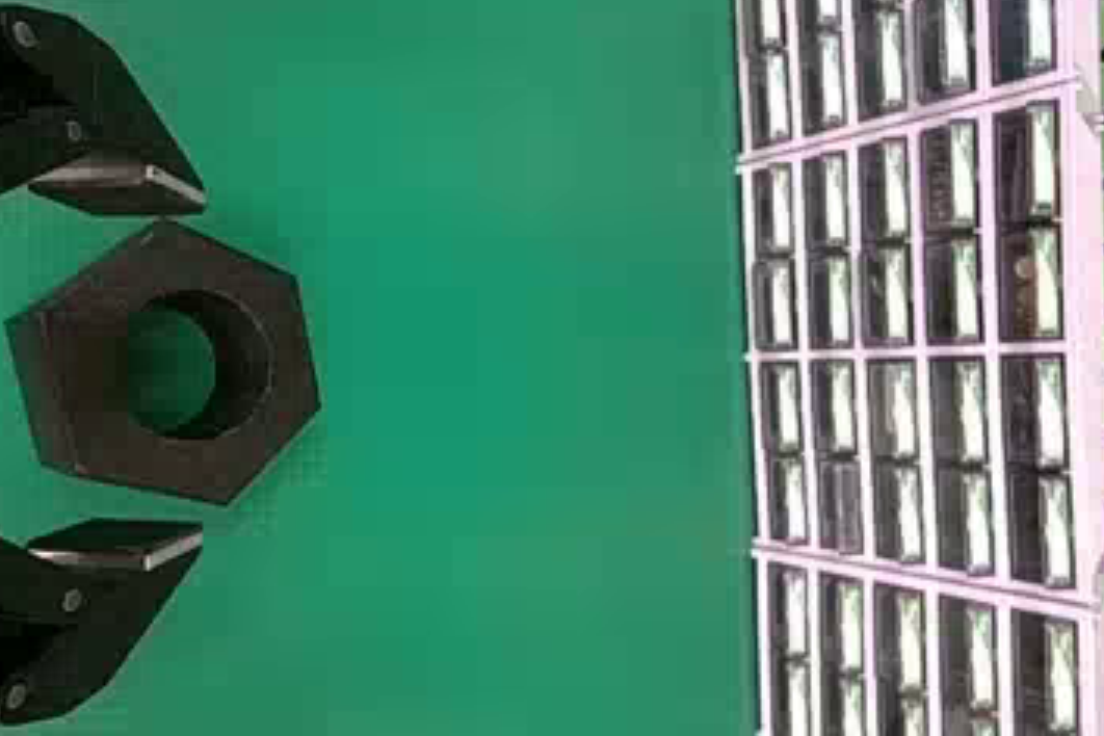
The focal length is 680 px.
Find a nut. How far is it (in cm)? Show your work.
Pixel: (276, 357)
Edges: (135, 236), (194, 498)
Span in the image = √((194 - 135)² + (498 - 236)²) = 269 px
Actual span ≈ 8.5 cm
Distance from the camera = focal length × actual span / span in the image = 680 × 8.5 / 269 = 21.5 cm
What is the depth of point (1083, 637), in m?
0.424
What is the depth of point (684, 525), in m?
0.513
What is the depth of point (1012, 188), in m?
0.444
